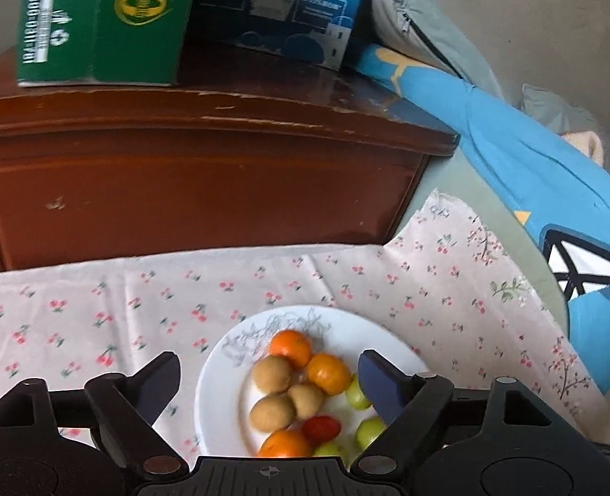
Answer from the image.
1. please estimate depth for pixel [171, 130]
~249 mm
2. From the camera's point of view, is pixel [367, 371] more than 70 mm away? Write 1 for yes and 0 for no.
1
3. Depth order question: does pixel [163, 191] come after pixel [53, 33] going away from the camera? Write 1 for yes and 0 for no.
1
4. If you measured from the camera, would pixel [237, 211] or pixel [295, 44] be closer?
Pixel [237, 211]
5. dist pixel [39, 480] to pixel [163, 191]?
~266 mm
